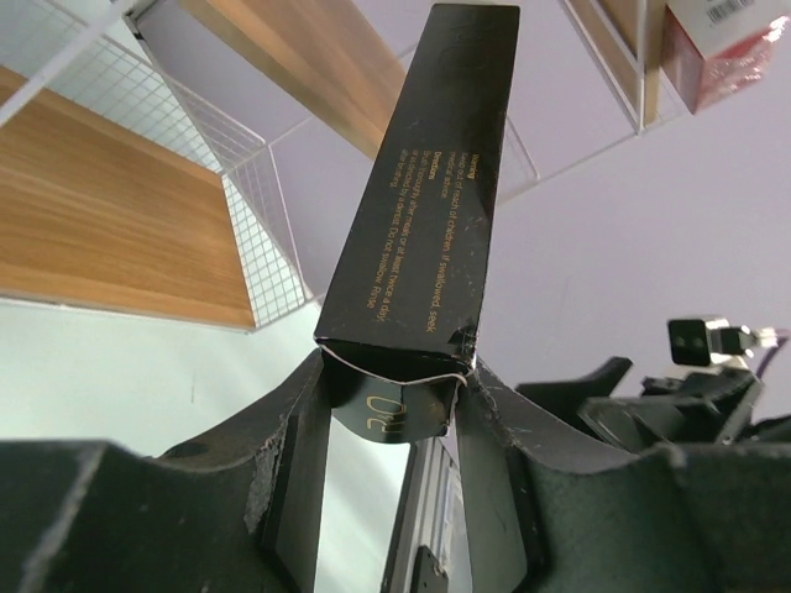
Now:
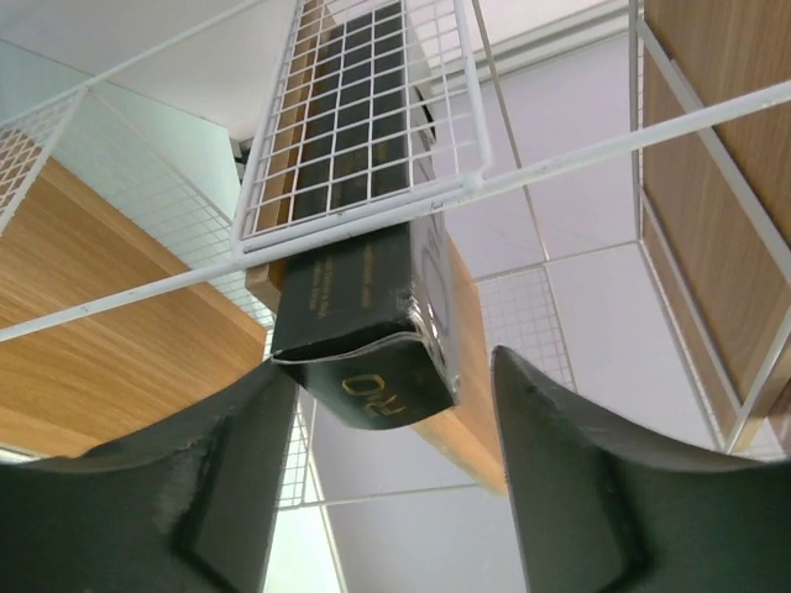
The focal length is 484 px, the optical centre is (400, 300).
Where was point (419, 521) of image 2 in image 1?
hidden
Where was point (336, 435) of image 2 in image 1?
[321, 262]
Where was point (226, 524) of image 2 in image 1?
on the gripper
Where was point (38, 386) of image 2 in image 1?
[33, 244]
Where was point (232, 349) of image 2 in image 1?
[194, 195]
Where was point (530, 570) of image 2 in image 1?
on the gripper
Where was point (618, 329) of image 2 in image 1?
[545, 74]
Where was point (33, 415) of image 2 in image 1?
[42, 269]
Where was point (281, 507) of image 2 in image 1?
[292, 322]
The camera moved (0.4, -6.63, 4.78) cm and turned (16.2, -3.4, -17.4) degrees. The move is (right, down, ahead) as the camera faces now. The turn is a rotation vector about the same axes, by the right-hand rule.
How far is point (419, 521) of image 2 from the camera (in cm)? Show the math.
Match in image 1: hidden, so can't triangulate
Depth by eye: about 62.8 cm
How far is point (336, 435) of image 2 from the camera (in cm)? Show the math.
Match in image 1: (321, 262)
Lens distortion: small
Without the rotation = (321, 262) rotated by (-16.2, 3.4, 17.4) degrees = (343, 380)
Disparity in y = 380 - 435 = -55 px
Pixels from centre = 380 - 300 = 80 px
Depth = (focal length * move down - pixels from centre * move ahead) / disparity = (484 * (-6.63) - 80 * 4.78) / (-55) = (-3208.92 - 382.4) / (-55) = -3591.32 / (-55) = 65.3 cm
